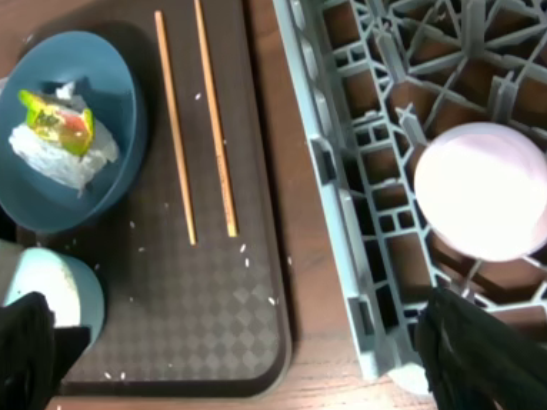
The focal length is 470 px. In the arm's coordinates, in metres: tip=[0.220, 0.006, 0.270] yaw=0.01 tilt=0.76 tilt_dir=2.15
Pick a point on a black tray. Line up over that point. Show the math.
Black tray: at (193, 342)
Spot straight below the gripper: (401, 273)
Gap right in the picture ~ -0.177 m
Gap up in the picture ~ -0.063 m
Picture right, in the arm's axes = (cos(yaw), sin(yaw)) = (cos(0.01), sin(0.01)) = (1.000, 0.010)
Picture up, in the arm's axes = (-sin(yaw), cos(yaw)) = (-0.010, 1.000)
Move = gap right * picture right + gap up * picture up = -0.177 * (1.000, 0.010) + (-0.063) * (-0.010, 1.000) = (-0.176, -0.065) m
New position = tip + move = (0.220, 0.006) + (-0.176, -0.065) = (0.044, -0.059) m
Distance to move = sqrt((-0.176)**2 + (-0.065)**2) = 0.188 m
Lined up to begin with (within 0.02 m)? 0.188 >= 0.02, so no
